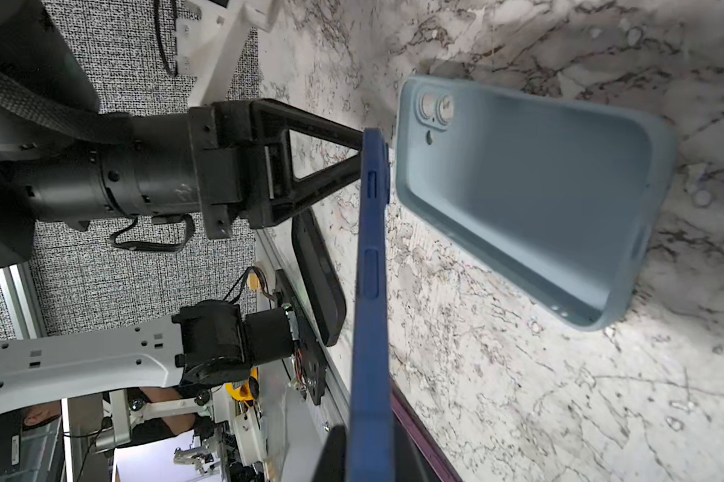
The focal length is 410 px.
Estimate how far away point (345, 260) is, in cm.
37.7
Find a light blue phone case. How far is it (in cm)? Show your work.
Pixel: (534, 177)
Edges: (510, 280), (543, 97)
Size in the image = sqrt((543 - 510)^2 + (280 - 97)^2) = 186 px
Physical size ≈ 7.5 cm
Distance from the camera = focal length * physical size / size in the image = 410 * 7.5 / 186 = 16.5 cm
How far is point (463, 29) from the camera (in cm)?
20.1
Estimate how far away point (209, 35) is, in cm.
23.1
